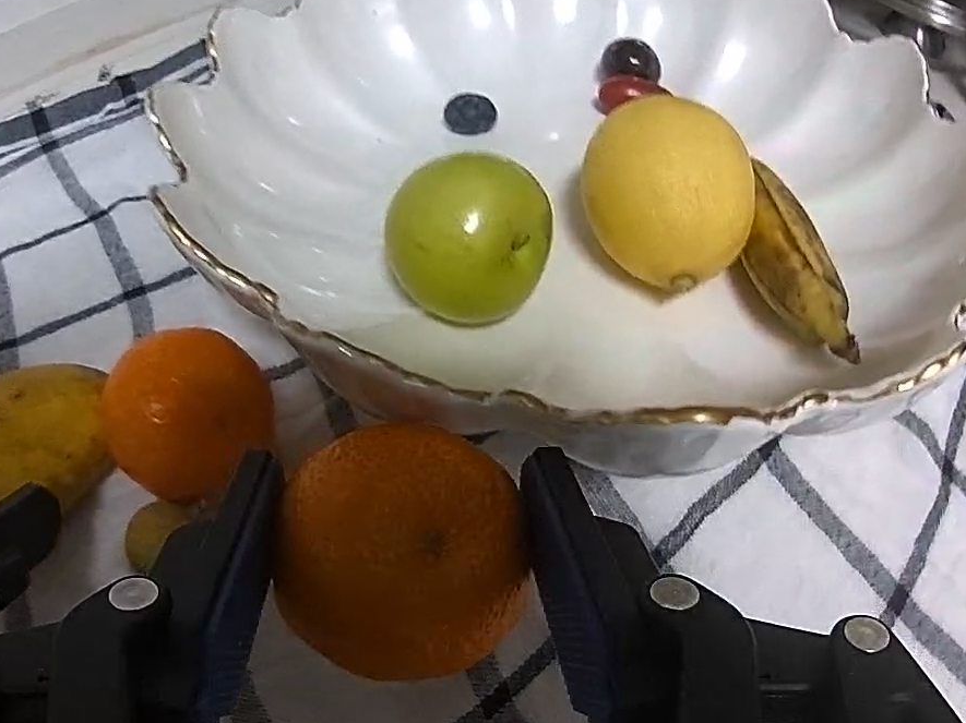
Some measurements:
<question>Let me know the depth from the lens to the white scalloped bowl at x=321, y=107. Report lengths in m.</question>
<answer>0.264 metres</answer>
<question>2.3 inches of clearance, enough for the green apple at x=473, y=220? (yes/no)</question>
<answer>yes</answer>
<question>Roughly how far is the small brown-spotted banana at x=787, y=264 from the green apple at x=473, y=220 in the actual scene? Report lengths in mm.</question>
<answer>92 millimetres</answer>
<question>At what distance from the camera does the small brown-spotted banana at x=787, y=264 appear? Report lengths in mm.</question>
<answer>170 millimetres</answer>
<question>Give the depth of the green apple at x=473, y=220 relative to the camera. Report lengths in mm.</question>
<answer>175 millimetres</answer>
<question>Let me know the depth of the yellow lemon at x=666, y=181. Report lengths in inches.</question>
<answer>6.9 inches</answer>
